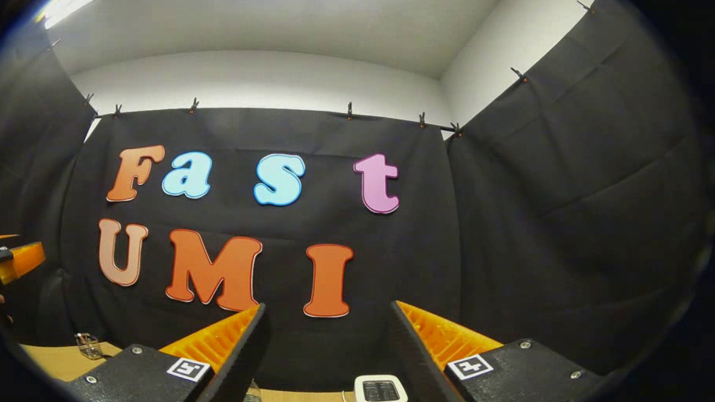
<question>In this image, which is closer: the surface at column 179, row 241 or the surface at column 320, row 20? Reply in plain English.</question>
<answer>The surface at column 179, row 241, by the look of it.</answer>
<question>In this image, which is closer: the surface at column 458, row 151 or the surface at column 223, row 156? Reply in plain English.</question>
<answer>The surface at column 223, row 156, by the look of it.</answer>
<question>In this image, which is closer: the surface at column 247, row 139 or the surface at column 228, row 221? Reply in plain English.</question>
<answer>The surface at column 228, row 221, by the look of it.</answer>
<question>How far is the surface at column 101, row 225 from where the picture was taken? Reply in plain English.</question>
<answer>Roughly 63 cm.</answer>
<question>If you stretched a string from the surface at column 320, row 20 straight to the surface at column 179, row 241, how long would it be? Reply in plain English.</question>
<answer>257 cm or so.</answer>
